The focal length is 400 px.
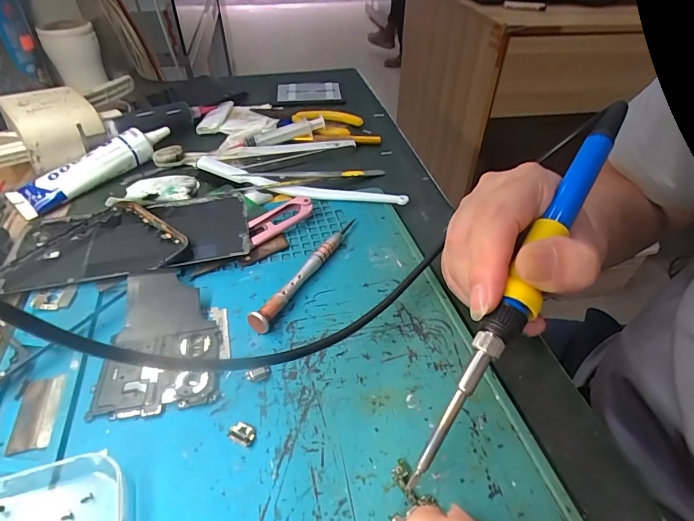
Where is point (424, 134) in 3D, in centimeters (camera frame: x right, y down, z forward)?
(20.3, -32.9, 105.2)

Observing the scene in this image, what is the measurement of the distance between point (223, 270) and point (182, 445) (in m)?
0.115

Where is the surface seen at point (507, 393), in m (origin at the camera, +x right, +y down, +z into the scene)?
(0.081, 0.067, 0.203)

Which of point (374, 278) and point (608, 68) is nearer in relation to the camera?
point (374, 278)

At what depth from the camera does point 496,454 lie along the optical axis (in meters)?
0.181

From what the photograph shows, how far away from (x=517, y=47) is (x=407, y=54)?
0.465m

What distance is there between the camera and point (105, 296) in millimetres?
247

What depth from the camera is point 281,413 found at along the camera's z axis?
0.642ft

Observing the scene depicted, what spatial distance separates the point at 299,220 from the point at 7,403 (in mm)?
192

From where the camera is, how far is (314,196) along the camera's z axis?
327 millimetres

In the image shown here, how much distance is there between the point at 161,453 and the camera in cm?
18.1

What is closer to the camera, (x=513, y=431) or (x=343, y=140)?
(x=513, y=431)

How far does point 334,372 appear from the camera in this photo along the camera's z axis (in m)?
0.212

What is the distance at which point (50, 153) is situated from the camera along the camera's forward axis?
12.97 inches

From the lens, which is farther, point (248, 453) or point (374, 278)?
point (374, 278)

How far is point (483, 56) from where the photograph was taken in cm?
75.1

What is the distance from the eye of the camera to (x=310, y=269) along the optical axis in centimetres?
25.8

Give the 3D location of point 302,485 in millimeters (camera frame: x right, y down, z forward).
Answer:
(-19, 96, 172)

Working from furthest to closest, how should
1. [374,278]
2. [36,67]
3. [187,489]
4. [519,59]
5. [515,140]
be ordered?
[515,140] → [519,59] → [36,67] → [374,278] → [187,489]

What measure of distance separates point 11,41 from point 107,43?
0.117m

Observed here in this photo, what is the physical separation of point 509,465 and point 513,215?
111mm

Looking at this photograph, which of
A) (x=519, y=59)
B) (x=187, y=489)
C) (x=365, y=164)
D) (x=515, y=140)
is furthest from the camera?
(x=515, y=140)

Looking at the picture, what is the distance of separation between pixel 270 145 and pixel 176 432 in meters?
0.271
